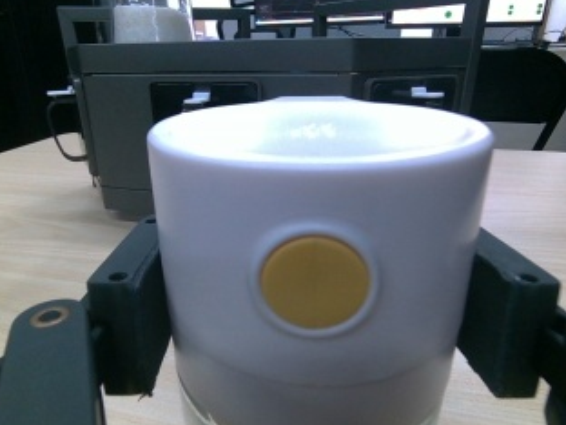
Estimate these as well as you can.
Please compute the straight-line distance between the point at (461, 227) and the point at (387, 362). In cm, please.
2.5 cm
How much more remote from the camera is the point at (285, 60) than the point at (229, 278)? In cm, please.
23.1 cm
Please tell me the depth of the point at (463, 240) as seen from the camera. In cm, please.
6.6 cm
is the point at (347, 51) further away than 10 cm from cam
yes
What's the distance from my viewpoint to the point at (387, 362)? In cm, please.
6.5 cm
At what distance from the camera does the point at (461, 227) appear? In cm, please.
6.4 cm
